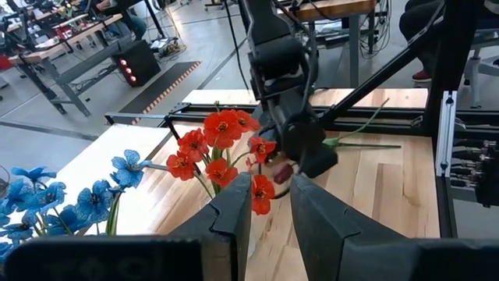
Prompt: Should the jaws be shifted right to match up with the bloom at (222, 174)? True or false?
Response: false

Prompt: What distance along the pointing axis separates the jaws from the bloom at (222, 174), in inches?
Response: 5.7 in

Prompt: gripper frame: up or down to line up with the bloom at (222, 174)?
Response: down

